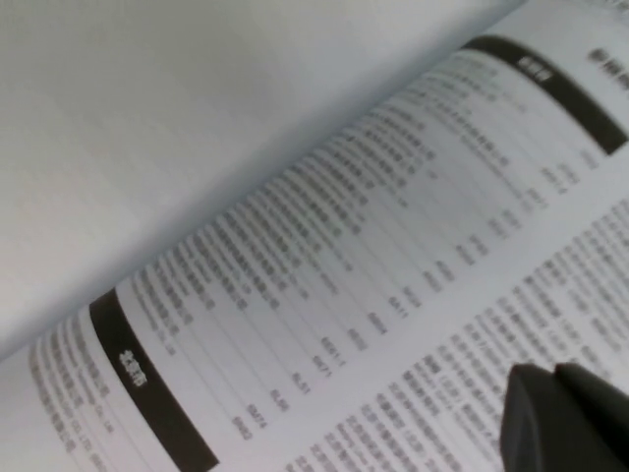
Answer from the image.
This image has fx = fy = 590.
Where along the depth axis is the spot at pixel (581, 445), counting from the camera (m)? 0.085 metres
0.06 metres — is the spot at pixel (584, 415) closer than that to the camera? nope
